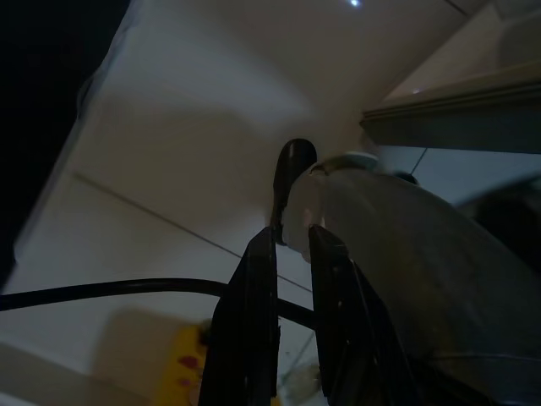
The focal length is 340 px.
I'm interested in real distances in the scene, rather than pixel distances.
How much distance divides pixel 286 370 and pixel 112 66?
62.8cm

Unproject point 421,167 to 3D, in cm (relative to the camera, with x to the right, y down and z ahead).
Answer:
(27.0, -6.6, 60.3)

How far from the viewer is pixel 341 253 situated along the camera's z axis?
90 millimetres

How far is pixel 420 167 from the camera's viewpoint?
0.60 meters

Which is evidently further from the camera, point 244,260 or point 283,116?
point 283,116

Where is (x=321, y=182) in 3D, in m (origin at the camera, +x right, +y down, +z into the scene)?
(0.042, -0.018, 0.281)

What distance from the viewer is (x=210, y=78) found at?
1.750 ft

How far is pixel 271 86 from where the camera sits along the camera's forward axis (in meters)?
0.55

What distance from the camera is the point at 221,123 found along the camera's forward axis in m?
0.55

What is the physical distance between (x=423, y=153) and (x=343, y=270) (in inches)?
22.84

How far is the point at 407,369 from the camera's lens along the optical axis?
0.210 feet

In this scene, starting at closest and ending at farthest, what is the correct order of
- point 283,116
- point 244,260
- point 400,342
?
point 400,342, point 244,260, point 283,116

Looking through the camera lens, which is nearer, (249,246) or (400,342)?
(400,342)

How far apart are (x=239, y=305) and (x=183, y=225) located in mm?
529

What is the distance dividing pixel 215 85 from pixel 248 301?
1.682 feet

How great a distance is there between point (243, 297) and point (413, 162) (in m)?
0.59

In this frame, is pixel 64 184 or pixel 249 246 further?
pixel 64 184

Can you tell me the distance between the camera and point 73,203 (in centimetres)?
55.1

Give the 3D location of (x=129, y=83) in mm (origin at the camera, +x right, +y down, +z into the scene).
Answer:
(-215, -184, 513)

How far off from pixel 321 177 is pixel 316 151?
0.908ft

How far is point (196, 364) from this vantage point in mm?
533

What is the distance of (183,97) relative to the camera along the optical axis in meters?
0.54

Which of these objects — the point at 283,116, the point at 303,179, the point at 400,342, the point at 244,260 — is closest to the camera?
the point at 400,342
